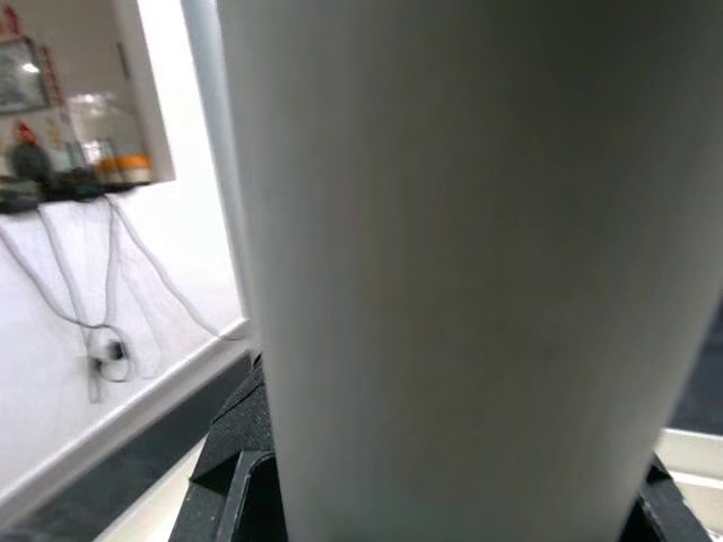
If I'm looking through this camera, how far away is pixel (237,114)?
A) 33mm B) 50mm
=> B
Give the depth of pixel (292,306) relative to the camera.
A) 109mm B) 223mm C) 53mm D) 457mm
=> C
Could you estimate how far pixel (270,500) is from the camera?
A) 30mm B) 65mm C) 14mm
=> B
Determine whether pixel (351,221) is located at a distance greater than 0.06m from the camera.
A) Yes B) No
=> B
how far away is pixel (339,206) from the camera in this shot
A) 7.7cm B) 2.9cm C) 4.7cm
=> C
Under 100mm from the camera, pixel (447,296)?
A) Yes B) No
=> A
